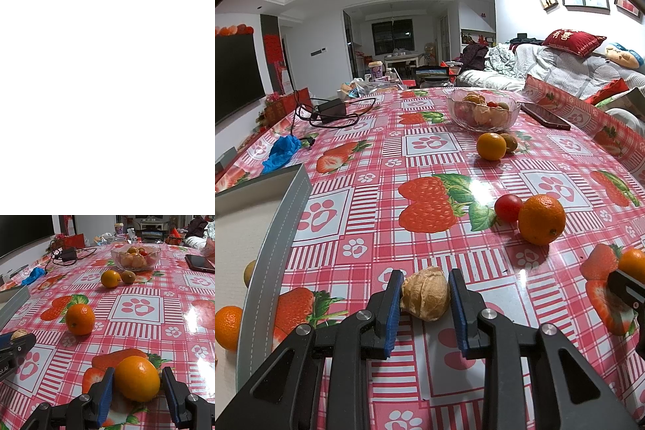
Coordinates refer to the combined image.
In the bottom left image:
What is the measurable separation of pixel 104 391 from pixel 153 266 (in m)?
0.304

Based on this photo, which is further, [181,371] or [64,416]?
[181,371]

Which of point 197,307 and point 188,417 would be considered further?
point 197,307

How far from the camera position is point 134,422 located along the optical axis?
0.088 meters

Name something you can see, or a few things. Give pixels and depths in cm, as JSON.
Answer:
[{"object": "table", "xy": [183, 338], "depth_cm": 14.2}, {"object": "round orange-skinned citrus fruit", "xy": [137, 378], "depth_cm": 9.2}]

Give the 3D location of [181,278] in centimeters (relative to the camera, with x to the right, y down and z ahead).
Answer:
(15.6, -10.1, 26.5)

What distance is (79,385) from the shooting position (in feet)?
0.404

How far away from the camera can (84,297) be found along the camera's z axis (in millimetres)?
253

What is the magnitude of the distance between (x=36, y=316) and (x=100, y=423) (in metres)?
0.225

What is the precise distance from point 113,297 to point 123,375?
0.158m

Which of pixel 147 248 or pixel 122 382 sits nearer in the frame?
pixel 122 382

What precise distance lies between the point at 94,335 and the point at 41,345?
0.078m

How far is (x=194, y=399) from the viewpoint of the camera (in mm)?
58

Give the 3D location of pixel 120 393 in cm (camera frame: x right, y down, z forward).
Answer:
(0.9, 6.1, 11.0)

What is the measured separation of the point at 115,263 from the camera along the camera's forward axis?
325 millimetres

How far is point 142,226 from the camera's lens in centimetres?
450.4

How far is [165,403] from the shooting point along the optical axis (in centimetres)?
9.4

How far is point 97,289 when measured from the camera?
26.7cm
